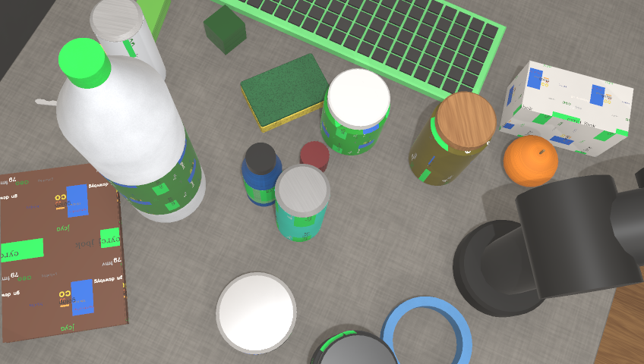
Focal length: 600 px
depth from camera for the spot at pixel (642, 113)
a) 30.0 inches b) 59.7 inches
a)
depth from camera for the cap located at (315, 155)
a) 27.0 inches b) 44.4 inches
a)
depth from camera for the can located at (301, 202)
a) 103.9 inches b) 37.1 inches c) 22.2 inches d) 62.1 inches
c)
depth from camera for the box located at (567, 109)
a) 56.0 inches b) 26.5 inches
b)
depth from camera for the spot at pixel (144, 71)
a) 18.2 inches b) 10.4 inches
a)
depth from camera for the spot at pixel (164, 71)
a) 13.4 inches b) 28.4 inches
b)
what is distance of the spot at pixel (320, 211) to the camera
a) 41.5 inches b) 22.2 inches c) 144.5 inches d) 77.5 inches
b)
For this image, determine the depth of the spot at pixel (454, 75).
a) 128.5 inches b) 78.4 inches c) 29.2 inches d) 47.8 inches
c)
